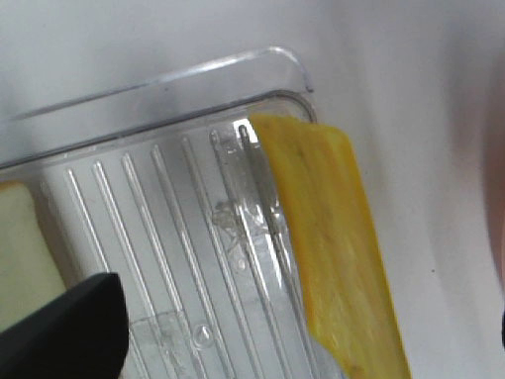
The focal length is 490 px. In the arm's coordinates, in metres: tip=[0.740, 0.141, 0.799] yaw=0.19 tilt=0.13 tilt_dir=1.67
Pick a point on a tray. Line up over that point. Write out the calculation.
Tray: at (149, 178)
Where the gripper would land: (310, 233)
Offset right in the image ~ -0.059 m
Offset up in the image ~ 0.014 m
Image right, in the arm's axes = (cos(yaw), sin(yaw)) = (cos(0.19), sin(0.19)) = (0.982, 0.189)
Image up, in the arm's axes = (-sin(yaw), cos(yaw)) = (-0.189, 0.982)
Move = offset right * image right + offset up * image up = -0.059 * (0.982, 0.189) + 0.014 * (-0.189, 0.982) = (-0.061, 0.003) m
New position = tip + move = (0.740, 0.141) + (-0.061, 0.003) = (0.679, 0.144) m
Distance to move = sqrt((-0.061)**2 + 0.003**2) = 0.061 m
Lined up to begin with (within 0.02 m)? 0.061 >= 0.02, so no
